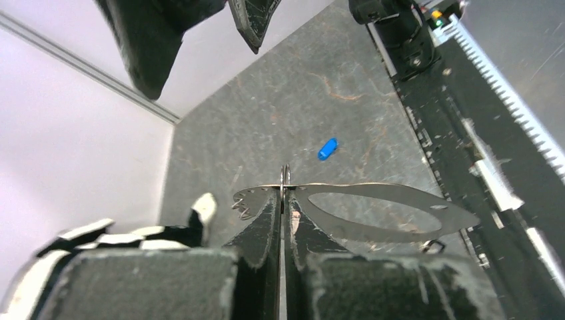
(1) Can you tell how far the point at (191, 111) is from the camera?
A: 155.0 cm B: 98.1 cm C: 62.0 cm
Solution: B
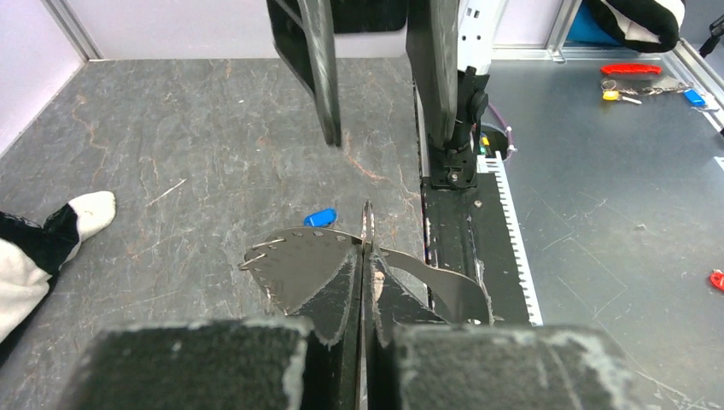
(2) Can you tell how far the point at (230, 97) is from the camera?
A: 135.6 cm B: 70.4 cm C: 261.0 cm D: 502.5 cm
Solution: B
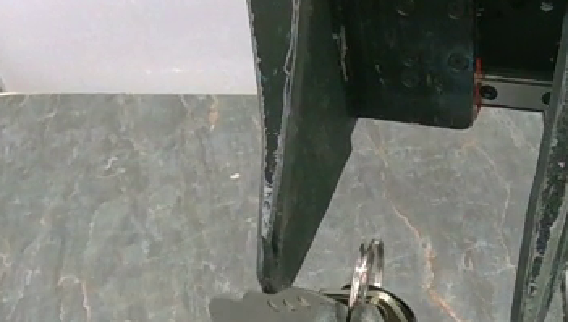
(3) Can you tell how far the point at (83, 282) is from the camera?
A: 132.7 cm B: 67.0 cm
Solution: B
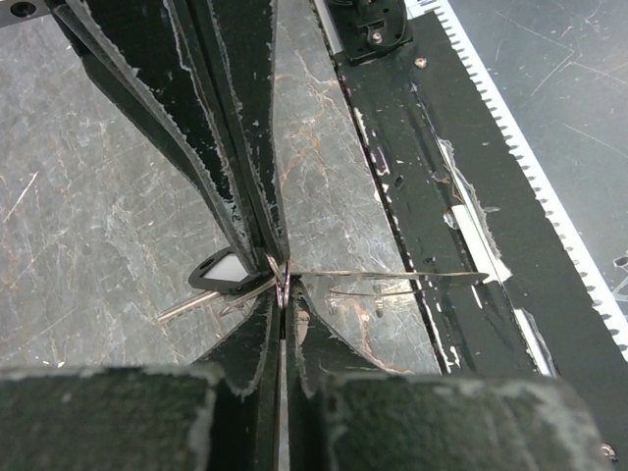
(4) Can you tell how far the point at (499, 129) is from the camera?
A: 38.2 cm B: 18.2 cm
Solution: A
